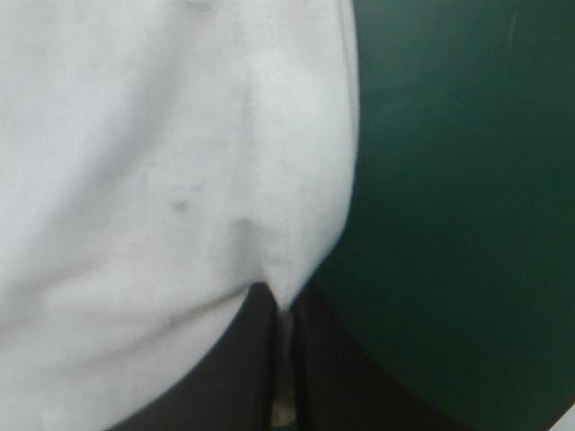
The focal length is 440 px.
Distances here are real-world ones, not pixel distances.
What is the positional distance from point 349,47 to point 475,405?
0.098m

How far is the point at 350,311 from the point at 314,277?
0.043ft

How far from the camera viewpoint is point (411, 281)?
4.16 inches

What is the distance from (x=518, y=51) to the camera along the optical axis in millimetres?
89

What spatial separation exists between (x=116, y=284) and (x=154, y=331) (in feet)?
0.049

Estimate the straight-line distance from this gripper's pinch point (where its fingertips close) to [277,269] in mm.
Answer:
24

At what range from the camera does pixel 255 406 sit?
0.064 metres

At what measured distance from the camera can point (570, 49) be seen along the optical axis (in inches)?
3.50

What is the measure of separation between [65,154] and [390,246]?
0.073 m

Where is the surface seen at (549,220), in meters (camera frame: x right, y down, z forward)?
(0.060, 0.006, 0.101)

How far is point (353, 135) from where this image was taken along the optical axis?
0.093 metres

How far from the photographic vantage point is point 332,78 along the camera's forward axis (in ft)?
0.291

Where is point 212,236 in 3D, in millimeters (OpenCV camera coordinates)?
(-16, 10, 99)

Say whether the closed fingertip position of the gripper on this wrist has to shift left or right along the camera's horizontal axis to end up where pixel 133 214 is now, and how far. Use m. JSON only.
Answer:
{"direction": "left", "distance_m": 0.034}

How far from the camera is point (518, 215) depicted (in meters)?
0.101

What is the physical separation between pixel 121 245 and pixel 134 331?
0.022 m

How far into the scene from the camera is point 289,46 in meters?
0.088

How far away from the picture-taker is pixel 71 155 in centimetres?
9.2

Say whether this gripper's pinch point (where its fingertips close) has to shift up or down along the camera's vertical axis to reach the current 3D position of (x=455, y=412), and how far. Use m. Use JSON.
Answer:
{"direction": "down", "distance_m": 0.027}

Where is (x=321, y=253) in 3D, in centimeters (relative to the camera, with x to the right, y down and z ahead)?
(0.8, 1.4, 10.1)

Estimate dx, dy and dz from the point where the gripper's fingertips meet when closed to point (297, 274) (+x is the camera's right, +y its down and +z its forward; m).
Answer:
(0.002, -0.013, -0.019)

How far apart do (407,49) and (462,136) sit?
0.022 m
